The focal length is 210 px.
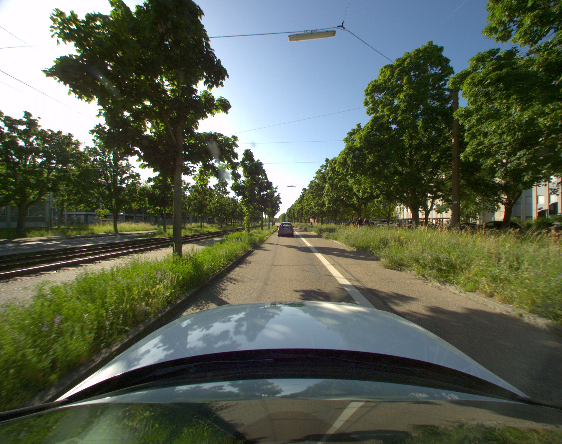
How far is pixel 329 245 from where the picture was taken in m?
13.5

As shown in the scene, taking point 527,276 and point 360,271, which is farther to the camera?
point 360,271

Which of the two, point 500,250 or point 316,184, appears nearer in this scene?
point 500,250

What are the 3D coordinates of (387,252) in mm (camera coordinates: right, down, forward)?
(3820, 1166, 7833)

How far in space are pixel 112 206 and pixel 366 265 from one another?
41.8m

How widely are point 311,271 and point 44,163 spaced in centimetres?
3036

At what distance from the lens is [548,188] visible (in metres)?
13.8

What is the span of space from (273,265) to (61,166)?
31862 millimetres

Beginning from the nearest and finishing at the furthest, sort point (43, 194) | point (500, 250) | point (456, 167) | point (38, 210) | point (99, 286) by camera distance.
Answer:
point (99, 286) < point (500, 250) < point (456, 167) < point (43, 194) < point (38, 210)

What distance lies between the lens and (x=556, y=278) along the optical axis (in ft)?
11.1

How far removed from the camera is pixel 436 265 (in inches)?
210

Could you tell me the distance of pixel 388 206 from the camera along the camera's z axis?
3764 centimetres

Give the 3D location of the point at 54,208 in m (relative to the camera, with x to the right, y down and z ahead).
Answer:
(-41.98, -2.26, 38.35)

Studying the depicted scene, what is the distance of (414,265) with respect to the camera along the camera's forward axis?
5705 mm

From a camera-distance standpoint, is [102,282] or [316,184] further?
[316,184]

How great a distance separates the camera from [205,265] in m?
5.33

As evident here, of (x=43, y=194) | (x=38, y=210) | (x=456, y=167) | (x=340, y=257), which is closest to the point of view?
(x=340, y=257)

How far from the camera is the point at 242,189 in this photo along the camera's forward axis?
54.1 feet

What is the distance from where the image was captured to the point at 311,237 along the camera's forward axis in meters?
21.0

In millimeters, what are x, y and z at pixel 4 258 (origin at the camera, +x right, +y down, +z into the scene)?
(-12161, 1613, 9109)

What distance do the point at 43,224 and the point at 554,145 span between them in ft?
182

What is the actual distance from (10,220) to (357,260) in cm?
4717

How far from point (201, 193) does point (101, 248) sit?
2146 centimetres
